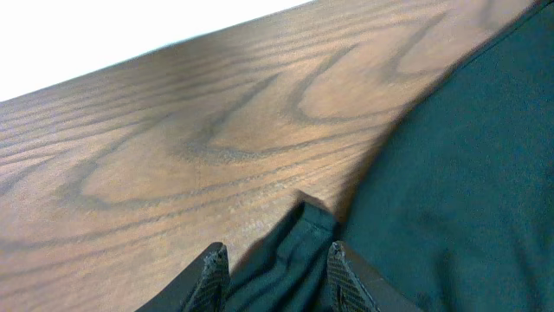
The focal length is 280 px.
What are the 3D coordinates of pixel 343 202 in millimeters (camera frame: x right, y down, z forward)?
(57, 42, 253)

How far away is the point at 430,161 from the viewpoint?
0.266 meters

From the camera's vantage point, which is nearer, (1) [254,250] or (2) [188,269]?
(2) [188,269]

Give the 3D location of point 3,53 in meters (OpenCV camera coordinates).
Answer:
(-0.202, -0.075, 0.204)

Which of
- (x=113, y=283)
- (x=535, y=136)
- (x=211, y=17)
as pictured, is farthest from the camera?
(x=535, y=136)

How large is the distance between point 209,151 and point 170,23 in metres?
0.116

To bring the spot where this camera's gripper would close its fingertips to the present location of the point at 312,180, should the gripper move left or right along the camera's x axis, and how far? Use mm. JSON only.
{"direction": "right", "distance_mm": 30}

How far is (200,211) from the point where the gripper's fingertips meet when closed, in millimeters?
160

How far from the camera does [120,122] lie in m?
0.248

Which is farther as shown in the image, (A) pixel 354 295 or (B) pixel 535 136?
(B) pixel 535 136

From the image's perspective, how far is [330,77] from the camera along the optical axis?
0.276 m

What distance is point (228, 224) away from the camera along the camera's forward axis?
241mm

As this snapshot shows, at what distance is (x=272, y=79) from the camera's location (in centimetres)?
27.0

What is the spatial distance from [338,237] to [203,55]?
0.209 m

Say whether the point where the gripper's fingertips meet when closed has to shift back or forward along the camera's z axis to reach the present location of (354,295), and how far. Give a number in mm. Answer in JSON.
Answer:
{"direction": "back", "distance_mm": 28}

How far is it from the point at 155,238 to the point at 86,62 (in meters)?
0.165

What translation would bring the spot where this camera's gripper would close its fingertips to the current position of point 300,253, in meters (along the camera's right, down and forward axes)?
(0.019, 0.049, 0.143)

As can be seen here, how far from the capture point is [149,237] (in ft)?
0.762

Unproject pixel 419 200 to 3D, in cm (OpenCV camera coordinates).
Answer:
(12.9, 4.1, 25.8)

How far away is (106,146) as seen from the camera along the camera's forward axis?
0.243 meters

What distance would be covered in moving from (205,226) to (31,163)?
156 millimetres

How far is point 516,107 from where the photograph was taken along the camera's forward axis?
287mm

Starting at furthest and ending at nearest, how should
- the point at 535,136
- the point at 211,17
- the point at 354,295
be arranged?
the point at 535,136 > the point at 211,17 > the point at 354,295

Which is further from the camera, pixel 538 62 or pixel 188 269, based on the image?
pixel 538 62

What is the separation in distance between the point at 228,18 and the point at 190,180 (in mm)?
157

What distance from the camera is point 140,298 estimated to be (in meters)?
0.223

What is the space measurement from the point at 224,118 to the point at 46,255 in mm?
181
